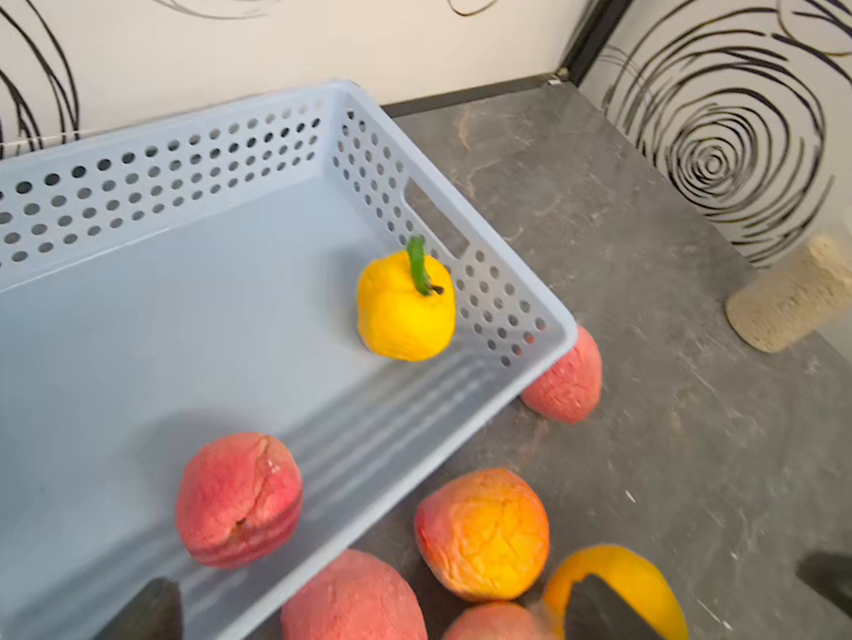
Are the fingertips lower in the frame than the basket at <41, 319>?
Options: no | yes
yes
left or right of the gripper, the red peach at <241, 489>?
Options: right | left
left
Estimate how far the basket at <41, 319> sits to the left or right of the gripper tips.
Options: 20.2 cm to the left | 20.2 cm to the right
20.2 cm to the left
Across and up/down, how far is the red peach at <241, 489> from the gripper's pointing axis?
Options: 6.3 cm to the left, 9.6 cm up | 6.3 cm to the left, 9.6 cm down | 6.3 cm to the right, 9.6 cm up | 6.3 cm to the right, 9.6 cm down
6.3 cm to the left, 9.6 cm down
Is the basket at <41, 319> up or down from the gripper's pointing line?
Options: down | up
down
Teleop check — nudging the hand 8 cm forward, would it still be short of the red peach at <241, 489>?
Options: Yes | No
Yes
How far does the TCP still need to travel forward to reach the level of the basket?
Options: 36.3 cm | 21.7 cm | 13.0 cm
21.7 cm
